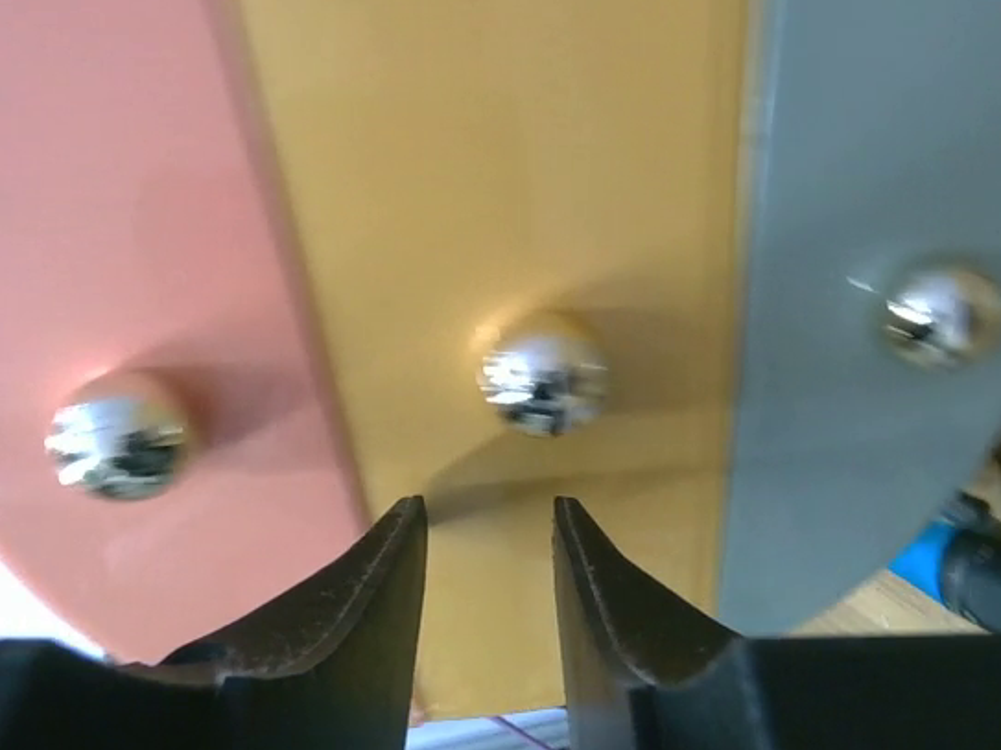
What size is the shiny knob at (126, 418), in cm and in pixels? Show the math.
Real span ≈ 2.3 cm
Edges: (101, 496), (142, 374)
Apparent span = √((142 - 101)² + (496 - 374)²) = 129 px
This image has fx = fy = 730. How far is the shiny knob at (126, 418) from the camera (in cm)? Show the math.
Distance from the camera = focal length × real span / apparent span = 730 × 2.3 / 129 = 13.0 cm
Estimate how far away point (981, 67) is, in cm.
11.6
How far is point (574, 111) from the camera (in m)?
0.12
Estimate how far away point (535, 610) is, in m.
0.17
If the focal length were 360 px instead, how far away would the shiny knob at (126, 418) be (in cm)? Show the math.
Distance from the camera = focal length × real span / apparent span = 360 × 2.3 / 129 = 6.4 cm
